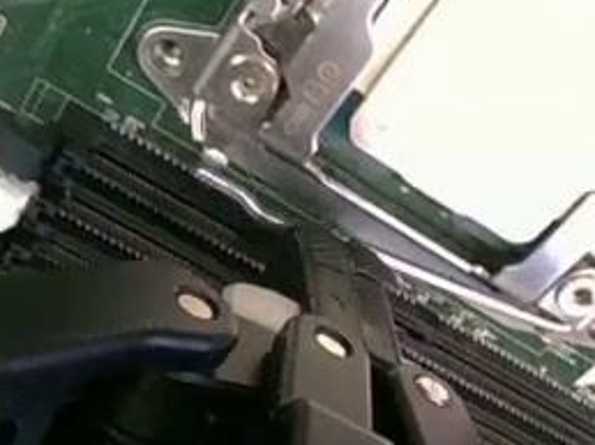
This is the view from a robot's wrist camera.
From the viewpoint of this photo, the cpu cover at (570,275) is sixteen centimetres away.
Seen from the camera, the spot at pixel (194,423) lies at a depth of eleven centimetres.
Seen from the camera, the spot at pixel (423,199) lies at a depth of sixteen centimetres.
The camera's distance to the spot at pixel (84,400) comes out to ten centimetres.
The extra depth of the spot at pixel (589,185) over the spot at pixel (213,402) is four centimetres.
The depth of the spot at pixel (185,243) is sixteen centimetres.
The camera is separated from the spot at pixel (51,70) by fifteen centimetres.
